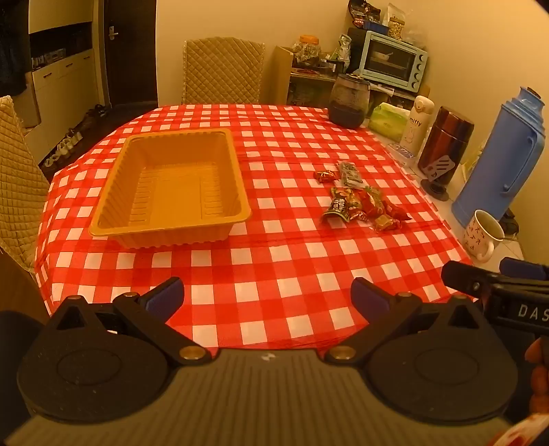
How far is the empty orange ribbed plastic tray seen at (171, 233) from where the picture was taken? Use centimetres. Approximately 31.9 centimeters.
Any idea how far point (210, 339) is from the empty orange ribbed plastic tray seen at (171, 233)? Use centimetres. Approximately 14.4 centimeters.
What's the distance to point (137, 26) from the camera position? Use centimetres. Approximately 213.5 centimeters.
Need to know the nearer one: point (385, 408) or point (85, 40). Point (385, 408).
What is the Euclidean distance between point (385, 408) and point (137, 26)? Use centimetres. Approximately 351.4 centimeters.
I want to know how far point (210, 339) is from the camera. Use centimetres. Approximately 26.1 centimeters.
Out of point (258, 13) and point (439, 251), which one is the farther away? Point (258, 13).
